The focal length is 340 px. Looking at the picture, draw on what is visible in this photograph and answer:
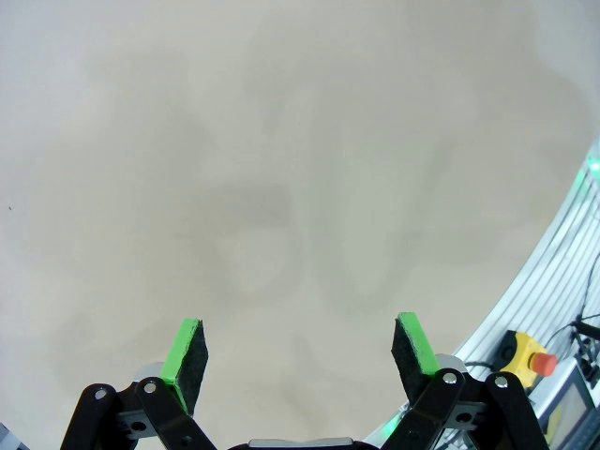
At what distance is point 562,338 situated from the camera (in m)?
0.544

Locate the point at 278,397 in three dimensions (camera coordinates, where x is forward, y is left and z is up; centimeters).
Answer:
(27.9, 1.8, -14.8)

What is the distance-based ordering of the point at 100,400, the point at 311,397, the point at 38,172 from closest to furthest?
the point at 100,400 → the point at 38,172 → the point at 311,397

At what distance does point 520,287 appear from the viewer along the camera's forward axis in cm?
49.4

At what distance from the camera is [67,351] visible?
23.9 cm

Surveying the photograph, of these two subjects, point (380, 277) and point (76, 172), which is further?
point (380, 277)

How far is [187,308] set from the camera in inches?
10.11

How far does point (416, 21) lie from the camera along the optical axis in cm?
26.7

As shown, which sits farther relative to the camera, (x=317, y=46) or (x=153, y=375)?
(x=317, y=46)

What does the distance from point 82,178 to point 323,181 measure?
0.195 metres

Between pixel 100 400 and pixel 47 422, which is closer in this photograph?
pixel 100 400

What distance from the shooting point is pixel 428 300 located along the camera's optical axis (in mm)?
297

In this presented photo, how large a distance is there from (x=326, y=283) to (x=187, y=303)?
0.113 meters

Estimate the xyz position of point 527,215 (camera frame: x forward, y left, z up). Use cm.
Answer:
(31.2, -24.8, 1.7)

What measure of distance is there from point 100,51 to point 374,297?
31.6 cm

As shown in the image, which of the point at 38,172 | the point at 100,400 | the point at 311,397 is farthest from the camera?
the point at 311,397

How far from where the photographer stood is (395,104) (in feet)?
0.889

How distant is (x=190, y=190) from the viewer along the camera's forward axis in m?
0.248

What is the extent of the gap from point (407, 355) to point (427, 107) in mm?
237

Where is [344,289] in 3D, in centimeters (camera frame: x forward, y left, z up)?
(27.9, -3.8, -4.8)

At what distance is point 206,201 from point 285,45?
0.464ft

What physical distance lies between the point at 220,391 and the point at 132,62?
0.286 metres

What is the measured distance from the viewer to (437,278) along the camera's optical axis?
296 millimetres
